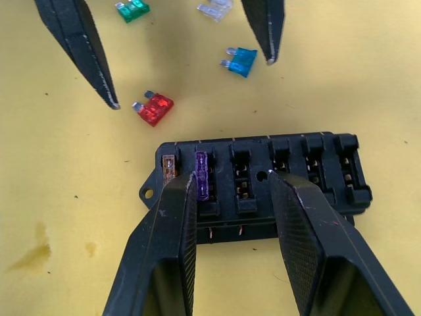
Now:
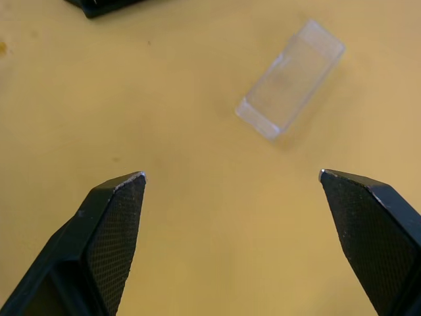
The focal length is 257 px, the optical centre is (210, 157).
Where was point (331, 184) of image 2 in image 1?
on the gripper
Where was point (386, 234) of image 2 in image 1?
on the gripper
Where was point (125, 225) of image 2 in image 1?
on the gripper
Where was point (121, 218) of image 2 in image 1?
on the gripper
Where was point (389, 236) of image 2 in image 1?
on the gripper
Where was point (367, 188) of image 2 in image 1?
on the gripper
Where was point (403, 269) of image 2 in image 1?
on the gripper
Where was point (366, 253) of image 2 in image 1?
on the gripper
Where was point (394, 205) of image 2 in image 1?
on the gripper
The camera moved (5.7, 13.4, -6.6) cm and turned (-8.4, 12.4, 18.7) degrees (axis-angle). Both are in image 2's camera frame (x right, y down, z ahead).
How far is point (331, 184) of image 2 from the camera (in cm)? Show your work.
Match in image 1: it moves with the camera, so can't triangulate
Estimated depth ≈ 9.6 cm
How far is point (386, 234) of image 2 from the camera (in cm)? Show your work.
Match in image 1: it moves with the camera, so can't triangulate
Estimated depth ≈ 6.5 cm
